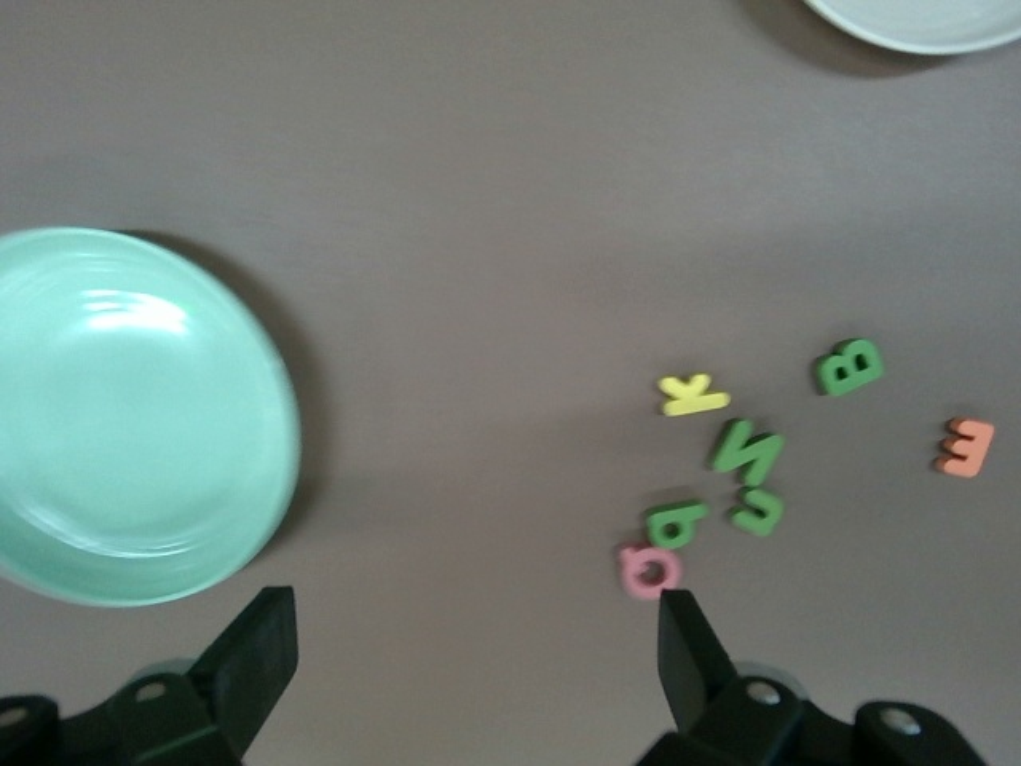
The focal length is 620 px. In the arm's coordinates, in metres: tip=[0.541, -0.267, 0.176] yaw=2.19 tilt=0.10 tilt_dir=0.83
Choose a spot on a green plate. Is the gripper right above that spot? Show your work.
Green plate: pixel (150, 439)
Spot straight below the gripper: (489, 439)
Error right in the image: about -0.186 m
Error up in the image: about 0.006 m
Image right, in the arm's axes = (cos(yaw), sin(yaw)) = (cos(2.19), sin(2.19)) = (-0.580, 0.814)
Image up, in the arm's axes = (-sin(yaw), cos(yaw)) = (-0.814, -0.580)
Move = error right * image right + error up * image up = -0.186 * (-0.580, 0.814) + 0.006 * (-0.814, -0.580) = (0.103, -0.155) m
New position = tip + move = (0.541, -0.267) + (0.103, -0.155) = (0.644, -0.422) m
Length of the move = sqrt(0.103^2 + (-0.155)^2) = 0.186 m
Lined up (within 0.02 m)? 0.186 >= 0.02, so no
